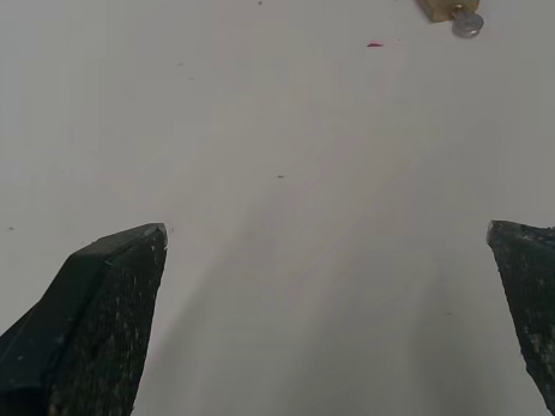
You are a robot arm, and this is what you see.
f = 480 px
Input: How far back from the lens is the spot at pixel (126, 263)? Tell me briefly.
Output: I'd say 8.0 cm.
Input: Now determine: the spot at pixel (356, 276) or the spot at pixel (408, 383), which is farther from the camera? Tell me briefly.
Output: The spot at pixel (356, 276), it's more distant.
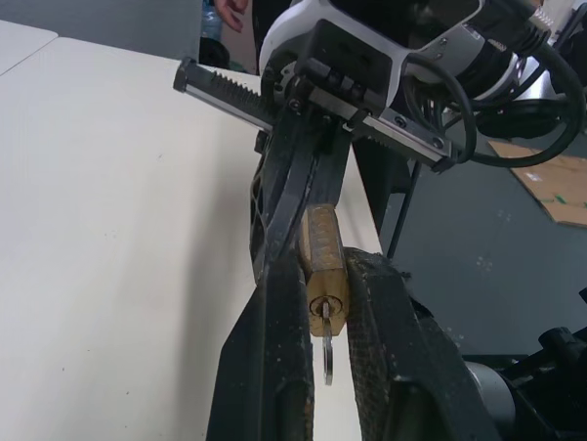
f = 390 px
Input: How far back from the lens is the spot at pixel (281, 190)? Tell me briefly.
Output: I'd say 12.4 cm.
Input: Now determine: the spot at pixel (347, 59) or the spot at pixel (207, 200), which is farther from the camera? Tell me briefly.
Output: The spot at pixel (207, 200), it's more distant.
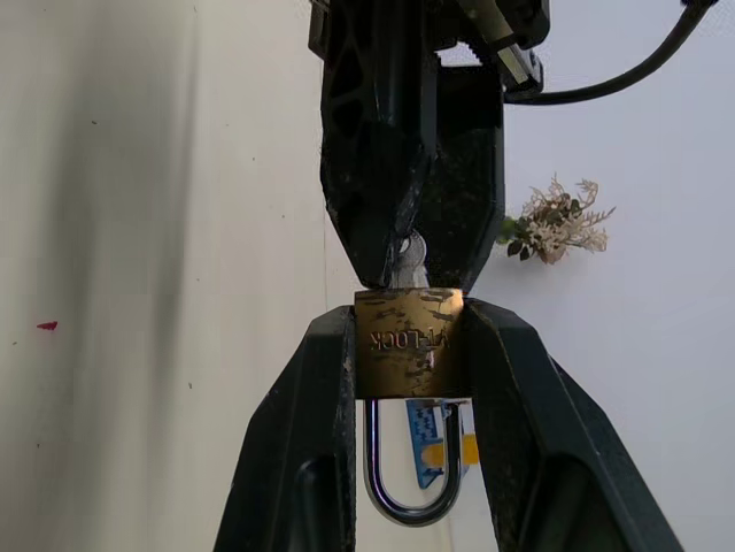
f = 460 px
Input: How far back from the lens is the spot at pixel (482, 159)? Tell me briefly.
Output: I'd say 12.4 cm.
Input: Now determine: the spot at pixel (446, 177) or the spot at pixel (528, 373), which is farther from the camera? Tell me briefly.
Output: The spot at pixel (446, 177), it's more distant.
